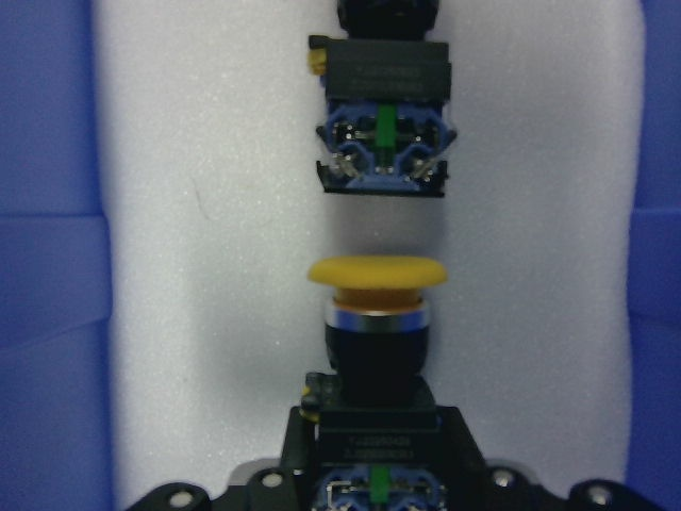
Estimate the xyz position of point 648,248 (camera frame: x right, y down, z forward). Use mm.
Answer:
(93, -3, 150)

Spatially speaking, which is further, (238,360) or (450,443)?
(238,360)

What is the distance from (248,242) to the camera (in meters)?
0.161

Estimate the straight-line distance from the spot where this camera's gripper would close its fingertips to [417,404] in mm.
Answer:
38

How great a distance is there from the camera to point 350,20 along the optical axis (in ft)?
0.431

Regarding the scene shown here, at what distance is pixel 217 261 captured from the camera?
0.161m

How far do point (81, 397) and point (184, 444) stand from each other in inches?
1.48

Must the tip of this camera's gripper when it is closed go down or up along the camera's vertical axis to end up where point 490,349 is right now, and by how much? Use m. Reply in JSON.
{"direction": "up", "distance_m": 0.027}

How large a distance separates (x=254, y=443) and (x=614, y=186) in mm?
145

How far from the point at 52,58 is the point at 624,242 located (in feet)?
0.590

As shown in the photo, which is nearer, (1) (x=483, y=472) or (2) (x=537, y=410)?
(1) (x=483, y=472)

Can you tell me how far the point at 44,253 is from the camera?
0.424 feet

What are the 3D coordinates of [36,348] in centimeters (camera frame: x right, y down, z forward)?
(-7.9, 2.3, 12.7)

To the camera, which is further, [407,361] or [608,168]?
[608,168]

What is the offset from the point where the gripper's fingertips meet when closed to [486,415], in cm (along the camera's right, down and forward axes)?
(3.6, -0.4, 0.5)

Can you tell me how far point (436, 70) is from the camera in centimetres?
12.6

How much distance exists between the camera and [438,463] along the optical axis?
0.124 metres

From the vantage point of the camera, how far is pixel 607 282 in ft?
0.527

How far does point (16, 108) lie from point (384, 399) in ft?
0.388

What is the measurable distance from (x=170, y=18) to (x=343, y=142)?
7.3 cm

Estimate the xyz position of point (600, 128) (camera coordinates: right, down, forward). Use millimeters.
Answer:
(82, -41, 156)

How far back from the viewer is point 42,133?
13.2cm

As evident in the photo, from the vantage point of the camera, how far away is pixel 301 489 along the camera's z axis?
11.0 centimetres

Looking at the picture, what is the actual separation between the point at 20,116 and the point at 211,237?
0.060 metres

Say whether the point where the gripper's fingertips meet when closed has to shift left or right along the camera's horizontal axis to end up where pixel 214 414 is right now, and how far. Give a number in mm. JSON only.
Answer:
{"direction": "left", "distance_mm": 56}
